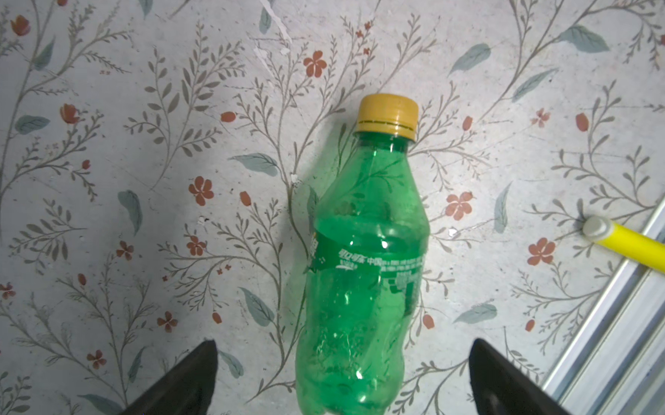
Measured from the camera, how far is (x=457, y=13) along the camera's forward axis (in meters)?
0.150

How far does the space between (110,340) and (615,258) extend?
357mm

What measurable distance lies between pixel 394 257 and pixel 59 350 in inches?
9.99

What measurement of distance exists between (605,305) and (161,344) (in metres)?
0.315

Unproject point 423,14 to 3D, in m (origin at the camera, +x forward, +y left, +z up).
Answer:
(0.151, -0.055, 0.108)

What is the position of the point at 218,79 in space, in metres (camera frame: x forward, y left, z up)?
(0.163, 0.070, 0.075)

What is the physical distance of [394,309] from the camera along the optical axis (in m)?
0.115

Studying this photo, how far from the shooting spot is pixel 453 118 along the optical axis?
158mm

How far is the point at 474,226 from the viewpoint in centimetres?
16.6

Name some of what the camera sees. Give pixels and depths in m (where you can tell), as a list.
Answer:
- bottle (365,257): 0.109 m
- yellow marker pen (646,253)

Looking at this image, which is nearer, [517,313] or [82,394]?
[517,313]

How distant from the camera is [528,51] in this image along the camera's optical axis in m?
0.150

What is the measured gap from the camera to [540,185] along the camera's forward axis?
0.524ft

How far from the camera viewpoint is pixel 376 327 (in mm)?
115

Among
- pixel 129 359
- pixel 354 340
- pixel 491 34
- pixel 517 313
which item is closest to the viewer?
pixel 354 340

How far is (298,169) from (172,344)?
151 mm

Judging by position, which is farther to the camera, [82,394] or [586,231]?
[82,394]

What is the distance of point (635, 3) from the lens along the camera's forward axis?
0.143 metres
